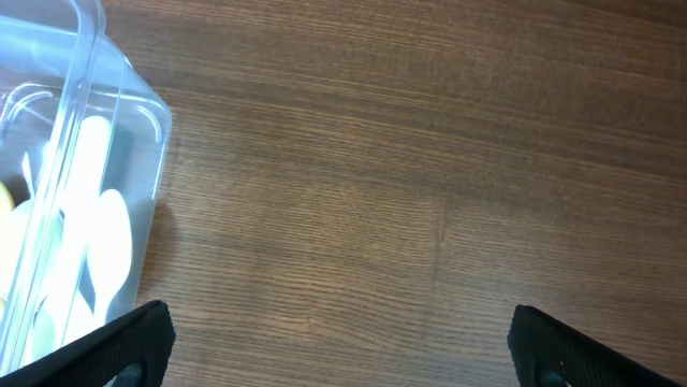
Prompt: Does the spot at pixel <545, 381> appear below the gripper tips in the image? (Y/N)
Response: Y.

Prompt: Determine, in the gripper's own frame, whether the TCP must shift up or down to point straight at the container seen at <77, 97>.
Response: up

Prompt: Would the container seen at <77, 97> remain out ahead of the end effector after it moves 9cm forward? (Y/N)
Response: N.

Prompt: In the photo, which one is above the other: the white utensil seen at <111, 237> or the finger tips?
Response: The white utensil seen at <111, 237>.

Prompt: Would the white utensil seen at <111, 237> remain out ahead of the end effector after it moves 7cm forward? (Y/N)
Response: Y.

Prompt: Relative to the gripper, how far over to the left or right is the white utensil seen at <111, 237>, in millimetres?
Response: left 132

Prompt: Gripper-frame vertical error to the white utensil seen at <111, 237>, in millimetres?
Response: down 34

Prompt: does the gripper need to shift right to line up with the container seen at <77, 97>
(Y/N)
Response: N.

